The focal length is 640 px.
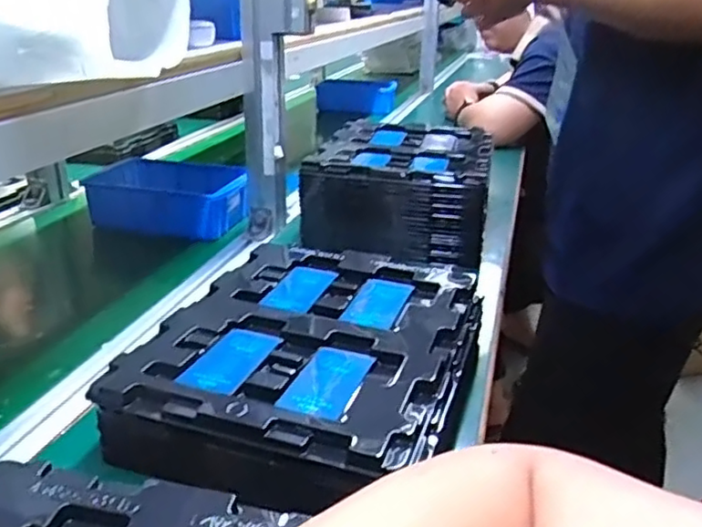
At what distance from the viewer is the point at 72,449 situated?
1.518 feet

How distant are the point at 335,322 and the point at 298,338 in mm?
36

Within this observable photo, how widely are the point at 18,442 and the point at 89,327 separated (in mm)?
228

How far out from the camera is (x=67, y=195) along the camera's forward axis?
97.0cm

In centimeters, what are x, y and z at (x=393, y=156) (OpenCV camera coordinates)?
(5.5, -13.8, 82.2)

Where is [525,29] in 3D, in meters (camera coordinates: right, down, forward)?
(0.356, -0.477, 1.300)

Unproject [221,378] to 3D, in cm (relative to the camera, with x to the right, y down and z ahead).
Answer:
(-9.0, 8.0, 44.2)

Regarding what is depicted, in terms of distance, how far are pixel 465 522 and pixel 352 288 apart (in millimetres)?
351

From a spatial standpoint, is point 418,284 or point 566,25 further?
point 566,25

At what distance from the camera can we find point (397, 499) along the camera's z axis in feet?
0.80

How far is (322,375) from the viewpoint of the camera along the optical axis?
451 millimetres

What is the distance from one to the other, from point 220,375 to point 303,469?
9.9 cm

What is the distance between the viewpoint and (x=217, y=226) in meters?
0.82

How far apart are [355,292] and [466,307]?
0.323 feet

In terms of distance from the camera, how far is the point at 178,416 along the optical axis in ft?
1.33

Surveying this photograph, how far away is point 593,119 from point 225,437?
0.53 m

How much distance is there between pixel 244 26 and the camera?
74.6 centimetres

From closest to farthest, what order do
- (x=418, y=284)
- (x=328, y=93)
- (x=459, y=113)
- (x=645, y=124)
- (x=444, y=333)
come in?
(x=444, y=333)
(x=418, y=284)
(x=645, y=124)
(x=459, y=113)
(x=328, y=93)

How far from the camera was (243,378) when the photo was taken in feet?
1.45

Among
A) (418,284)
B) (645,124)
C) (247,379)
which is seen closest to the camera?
(247,379)

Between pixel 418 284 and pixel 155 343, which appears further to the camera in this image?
pixel 418 284

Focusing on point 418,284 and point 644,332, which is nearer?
point 418,284

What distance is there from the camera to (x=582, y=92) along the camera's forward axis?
2.292 feet
